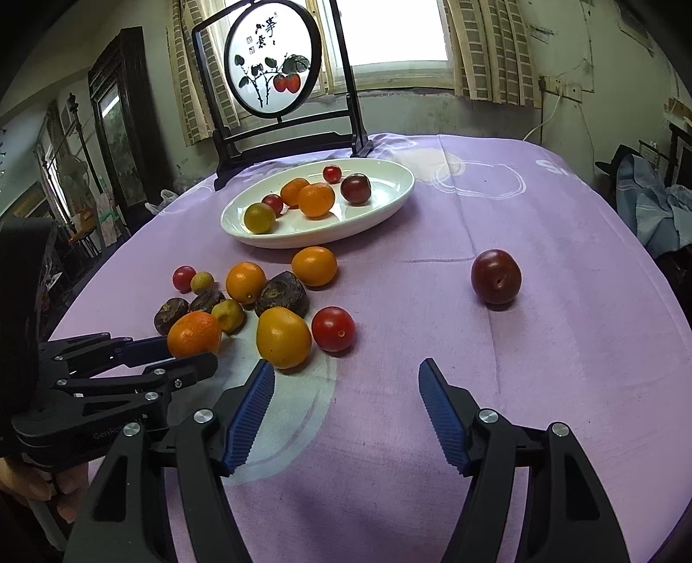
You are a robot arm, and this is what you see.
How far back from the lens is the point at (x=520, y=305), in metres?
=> It's roughly 0.174 m from the lens.
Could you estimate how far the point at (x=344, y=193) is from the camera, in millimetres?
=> It's 313 mm away.
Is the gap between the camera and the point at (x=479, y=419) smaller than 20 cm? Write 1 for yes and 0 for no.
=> 1
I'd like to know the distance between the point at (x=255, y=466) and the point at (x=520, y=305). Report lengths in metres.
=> It's about 0.214 m.
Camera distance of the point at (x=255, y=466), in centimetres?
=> That's 12.6 cm.
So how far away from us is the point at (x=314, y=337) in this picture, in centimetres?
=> Close to 17.3 cm.
